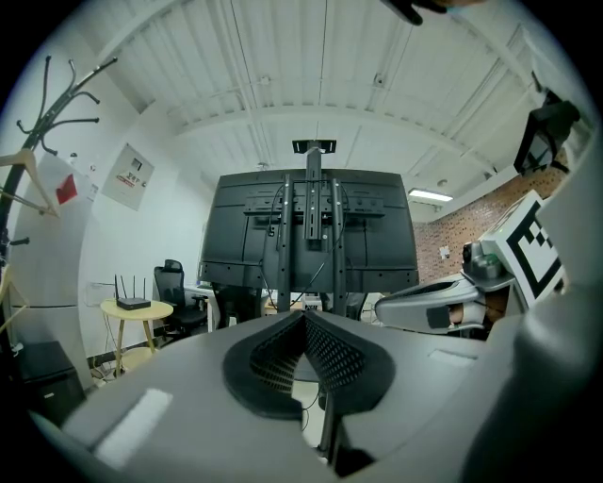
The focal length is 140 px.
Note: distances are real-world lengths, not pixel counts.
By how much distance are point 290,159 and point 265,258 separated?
2.143 m

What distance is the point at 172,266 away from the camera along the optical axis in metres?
1.553

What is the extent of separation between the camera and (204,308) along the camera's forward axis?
1729mm

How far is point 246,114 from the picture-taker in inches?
49.91

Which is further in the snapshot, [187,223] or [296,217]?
[187,223]

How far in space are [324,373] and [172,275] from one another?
232.5 centimetres

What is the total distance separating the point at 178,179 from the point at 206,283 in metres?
1.694

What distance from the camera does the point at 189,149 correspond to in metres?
1.742

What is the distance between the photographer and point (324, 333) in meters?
0.079

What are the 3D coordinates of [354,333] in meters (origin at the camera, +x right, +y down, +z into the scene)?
(0.028, 0.047, 0.064)

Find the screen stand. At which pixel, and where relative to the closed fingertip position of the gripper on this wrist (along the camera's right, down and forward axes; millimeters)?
(311, 237), offset (38, -75, 463)

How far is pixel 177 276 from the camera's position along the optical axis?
1.621m

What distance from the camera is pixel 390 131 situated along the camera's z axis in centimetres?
129.8

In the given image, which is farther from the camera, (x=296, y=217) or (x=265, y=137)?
(x=265, y=137)

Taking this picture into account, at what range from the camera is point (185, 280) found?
1.850 meters

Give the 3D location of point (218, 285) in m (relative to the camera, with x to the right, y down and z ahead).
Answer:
(-0.752, 0.395, 1.174)

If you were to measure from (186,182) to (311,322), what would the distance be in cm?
275.7

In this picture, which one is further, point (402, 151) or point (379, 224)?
point (402, 151)
